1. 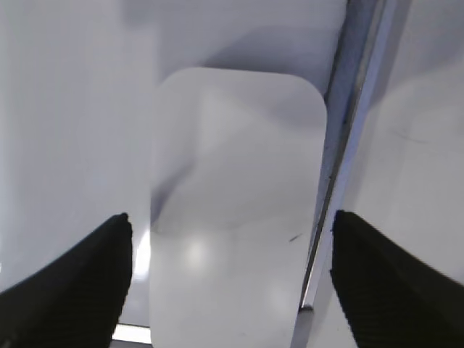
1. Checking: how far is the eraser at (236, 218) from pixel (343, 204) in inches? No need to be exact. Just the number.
3
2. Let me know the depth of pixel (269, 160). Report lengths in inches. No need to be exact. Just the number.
5
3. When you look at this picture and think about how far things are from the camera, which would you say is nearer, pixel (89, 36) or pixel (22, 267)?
pixel (89, 36)
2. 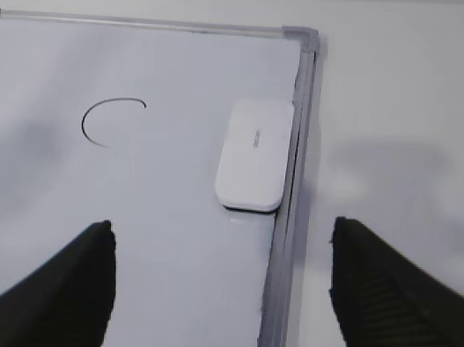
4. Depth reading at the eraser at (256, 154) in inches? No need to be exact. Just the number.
16
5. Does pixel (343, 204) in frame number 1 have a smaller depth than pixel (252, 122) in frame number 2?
Yes.
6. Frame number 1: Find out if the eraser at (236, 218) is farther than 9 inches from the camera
No.
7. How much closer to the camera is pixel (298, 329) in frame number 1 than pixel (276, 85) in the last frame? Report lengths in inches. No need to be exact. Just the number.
11
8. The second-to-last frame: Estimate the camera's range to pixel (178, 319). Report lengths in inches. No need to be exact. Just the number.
6
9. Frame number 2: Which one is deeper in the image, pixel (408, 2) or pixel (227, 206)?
pixel (408, 2)
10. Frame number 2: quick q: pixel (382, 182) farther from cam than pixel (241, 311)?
Yes.
